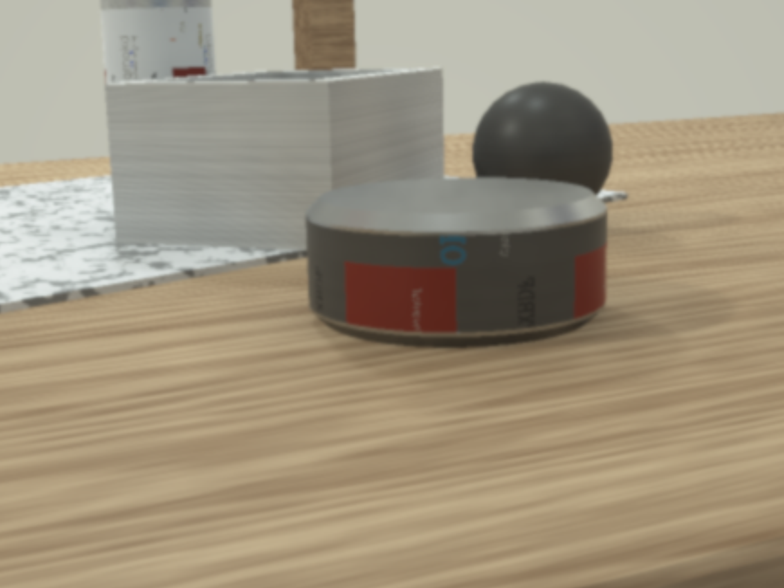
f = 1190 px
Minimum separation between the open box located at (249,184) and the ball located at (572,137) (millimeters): 30
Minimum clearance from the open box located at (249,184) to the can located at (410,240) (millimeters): 57
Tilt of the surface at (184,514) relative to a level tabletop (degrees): 0
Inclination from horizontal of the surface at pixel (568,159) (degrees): 89
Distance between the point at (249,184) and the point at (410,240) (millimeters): 153
